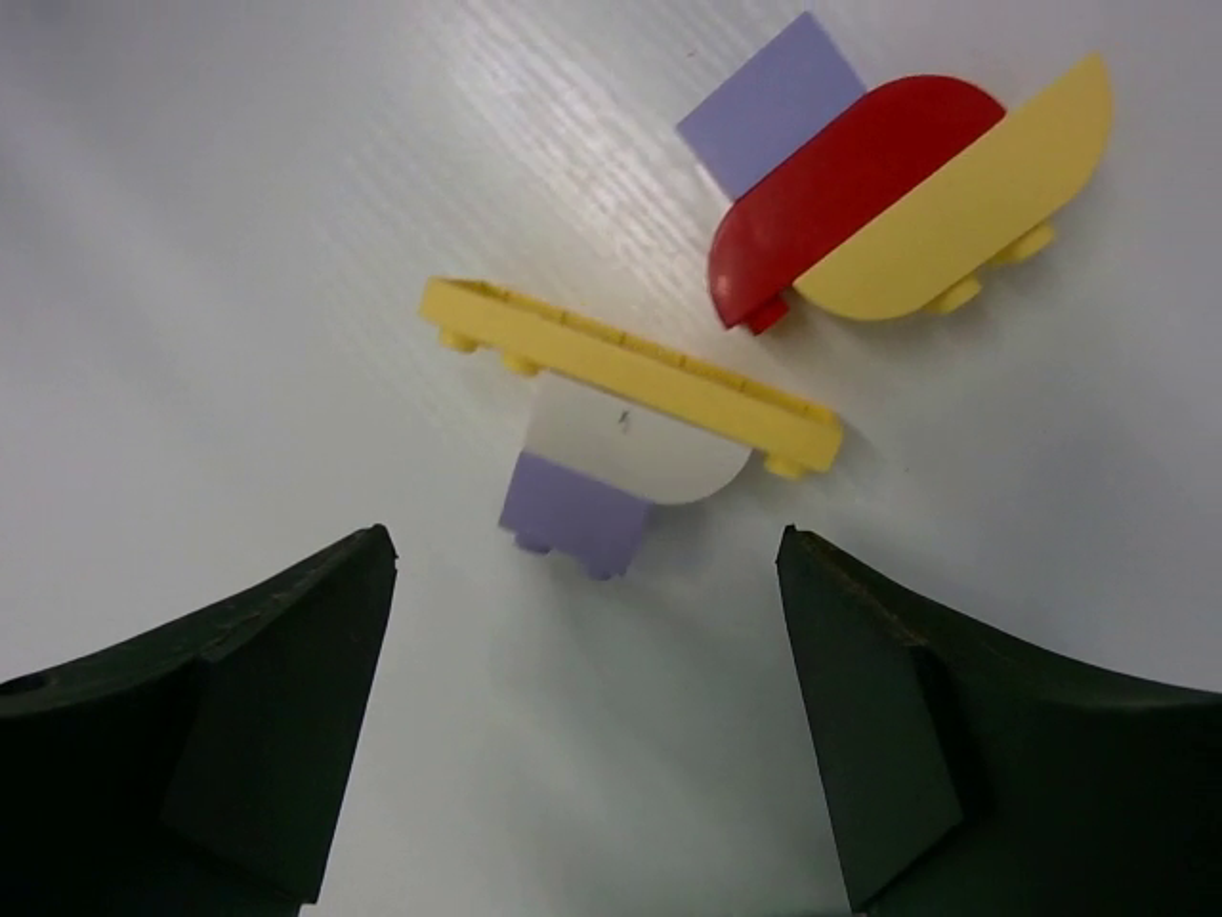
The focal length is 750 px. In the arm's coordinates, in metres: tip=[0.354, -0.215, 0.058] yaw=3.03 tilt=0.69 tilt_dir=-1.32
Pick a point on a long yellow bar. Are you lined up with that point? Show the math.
Long yellow bar: at (537, 335)
Going straight down, the gripper lands at: (613, 522)
Error right in the picture ≈ -0.017 m
Error up in the picture ≈ 0.041 m
Picture right, in the arm's axes = (cos(yaw), sin(yaw)) = (cos(3.03), sin(3.03)) = (-0.994, 0.111)
Picture up, in the arm's axes = (-sin(yaw), cos(yaw)) = (-0.111, -0.994)
Move = error right × picture right + error up × picture up = -0.017 × (-0.994, 0.111) + 0.041 × (-0.111, -0.994) = (0.012, -0.043) m
New position = tip + move = (0.354, -0.215) + (0.012, -0.043) = (0.366, -0.258) m
Length of the move = √(0.012² + (-0.043)²) = 0.045 m
Lined up (within 0.02 m)? 0.045 ≥ 0.02, so no
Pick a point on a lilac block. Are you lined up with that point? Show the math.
Lilac block: at (791, 90)
Going straight down, the gripper lands at: (613, 522)
Error right in the picture ≈ 0.035 m
Error up in the picture ≈ 0.088 m
Picture right, in the arm's axes = (cos(yaw), sin(yaw)) = (cos(3.03), sin(3.03)) = (-0.994, 0.111)
Picture up, in the arm's axes = (-sin(yaw), cos(yaw)) = (-0.111, -0.994)
Move = error right × picture right + error up × picture up = 0.035 × (-0.994, 0.111) + 0.088 × (-0.111, -0.994) = (-0.045, -0.084) m
New position = tip + move = (0.354, -0.215) + (-0.045, -0.084) = (0.309, -0.299) m
Length of the move = √((-0.045)² + (-0.084)²) = 0.095 m
Lined up (within 0.02 m)? 0.095 ≥ 0.02, so no
